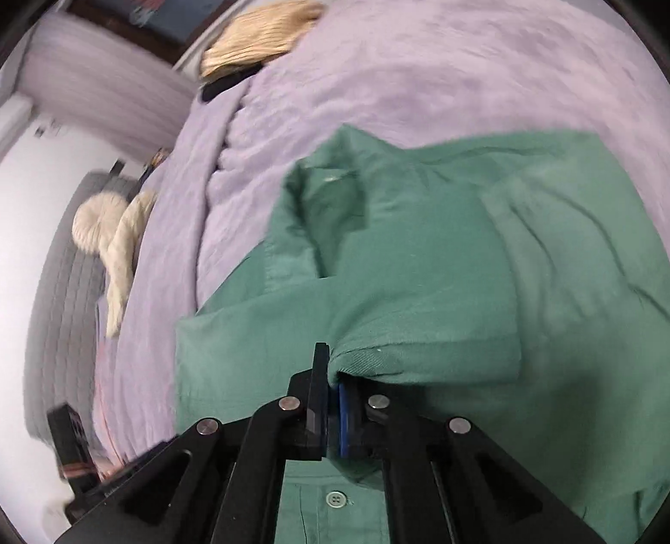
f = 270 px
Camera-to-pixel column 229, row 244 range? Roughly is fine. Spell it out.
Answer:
thirty-two centimetres
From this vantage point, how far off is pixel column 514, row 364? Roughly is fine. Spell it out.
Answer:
nine centimetres
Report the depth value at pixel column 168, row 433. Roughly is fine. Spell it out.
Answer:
twenty-six centimetres
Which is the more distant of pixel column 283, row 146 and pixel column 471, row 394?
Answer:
pixel column 283, row 146
